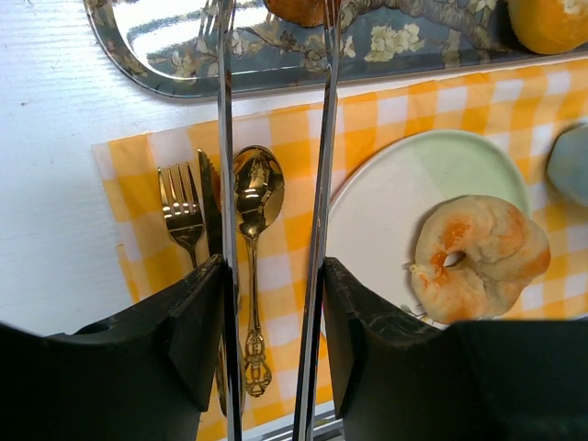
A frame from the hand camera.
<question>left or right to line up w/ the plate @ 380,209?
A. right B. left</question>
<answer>A</answer>
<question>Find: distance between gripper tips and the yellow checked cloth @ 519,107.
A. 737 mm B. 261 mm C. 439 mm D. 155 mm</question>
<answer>B</answer>
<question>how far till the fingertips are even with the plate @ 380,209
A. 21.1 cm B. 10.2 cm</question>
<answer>B</answer>
